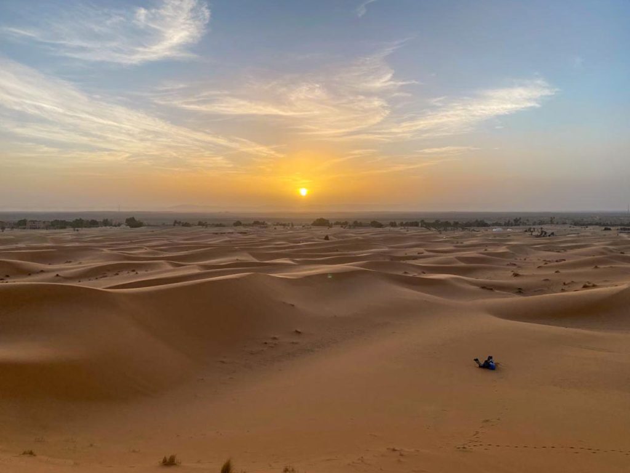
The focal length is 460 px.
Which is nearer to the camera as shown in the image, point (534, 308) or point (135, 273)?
point (534, 308)

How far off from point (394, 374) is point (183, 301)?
21.3ft

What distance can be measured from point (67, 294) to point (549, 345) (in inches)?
449

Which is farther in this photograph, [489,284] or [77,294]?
[489,284]

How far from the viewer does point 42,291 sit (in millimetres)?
11484

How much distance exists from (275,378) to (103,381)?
3.03m

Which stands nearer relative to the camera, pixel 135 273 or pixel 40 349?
pixel 40 349

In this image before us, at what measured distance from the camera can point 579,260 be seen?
85.4ft

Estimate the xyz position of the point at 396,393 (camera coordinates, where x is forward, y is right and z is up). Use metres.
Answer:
(7.68, 1.35, -2.60)

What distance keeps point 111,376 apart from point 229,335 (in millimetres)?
3395

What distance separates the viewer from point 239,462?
17.3ft

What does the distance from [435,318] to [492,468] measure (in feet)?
28.0

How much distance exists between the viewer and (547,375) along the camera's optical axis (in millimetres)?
8492

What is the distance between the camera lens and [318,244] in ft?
123

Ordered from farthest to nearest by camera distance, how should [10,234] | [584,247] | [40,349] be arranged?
[10,234] > [584,247] > [40,349]

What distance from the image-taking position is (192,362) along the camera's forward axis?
9.62 meters

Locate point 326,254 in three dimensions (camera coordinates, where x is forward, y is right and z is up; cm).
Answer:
(3038, 74, -119)

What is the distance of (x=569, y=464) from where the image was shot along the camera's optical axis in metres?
5.23

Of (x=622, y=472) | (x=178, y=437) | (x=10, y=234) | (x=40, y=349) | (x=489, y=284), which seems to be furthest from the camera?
(x=10, y=234)

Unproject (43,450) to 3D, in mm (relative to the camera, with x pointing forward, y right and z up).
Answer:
(5566, -3254, -2561)

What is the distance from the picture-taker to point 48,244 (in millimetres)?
35375

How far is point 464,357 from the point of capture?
9.70 meters

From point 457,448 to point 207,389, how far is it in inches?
181
